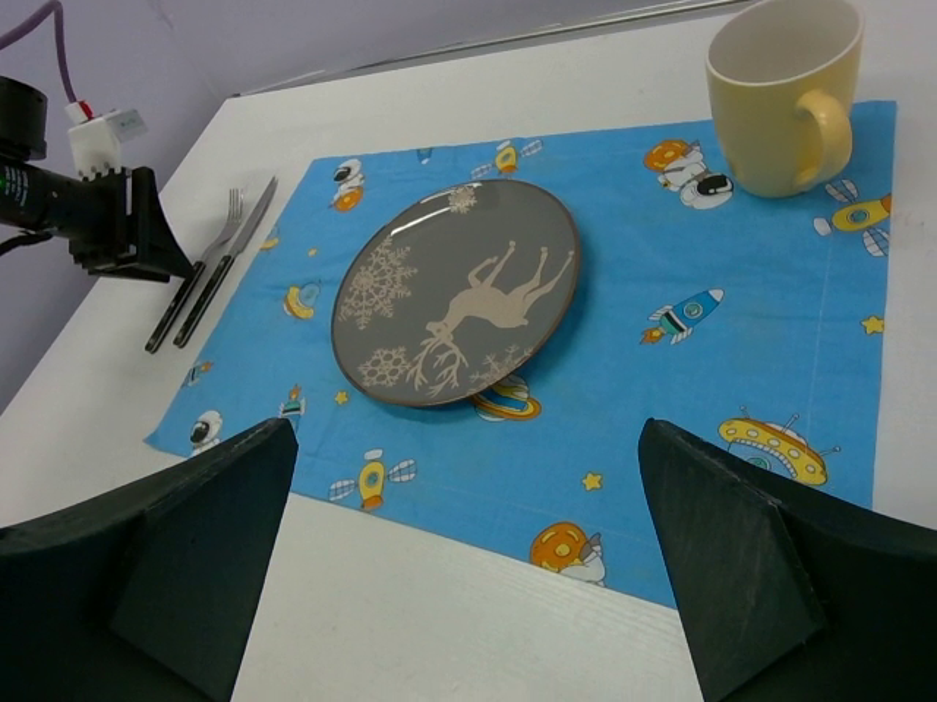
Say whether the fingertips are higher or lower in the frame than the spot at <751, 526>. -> higher
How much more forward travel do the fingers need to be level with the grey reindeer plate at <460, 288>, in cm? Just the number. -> 25.5
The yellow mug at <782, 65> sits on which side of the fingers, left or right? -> right
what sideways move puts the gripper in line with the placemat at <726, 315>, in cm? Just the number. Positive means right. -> +16.3
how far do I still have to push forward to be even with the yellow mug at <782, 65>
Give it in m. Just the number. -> 0.282
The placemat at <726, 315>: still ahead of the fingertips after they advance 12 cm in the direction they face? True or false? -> true
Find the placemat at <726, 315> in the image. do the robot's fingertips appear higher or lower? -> lower
